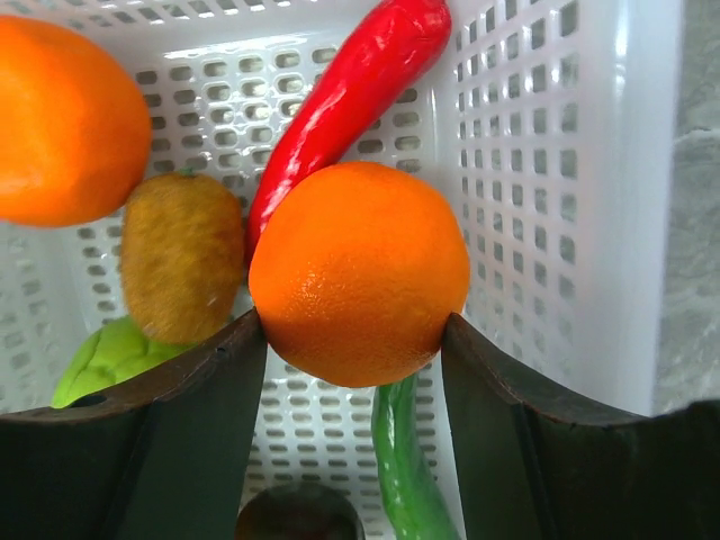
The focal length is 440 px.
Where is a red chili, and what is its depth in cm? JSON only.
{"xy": [343, 95], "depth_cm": 15.4}
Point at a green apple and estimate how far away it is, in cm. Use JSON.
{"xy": [107, 354], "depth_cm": 17.3}
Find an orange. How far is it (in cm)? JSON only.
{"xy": [358, 271], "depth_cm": 12.4}
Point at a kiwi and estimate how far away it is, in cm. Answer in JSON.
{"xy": [181, 253], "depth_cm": 16.3}
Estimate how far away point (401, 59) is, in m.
0.150
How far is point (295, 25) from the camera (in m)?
0.177
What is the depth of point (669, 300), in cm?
20.0
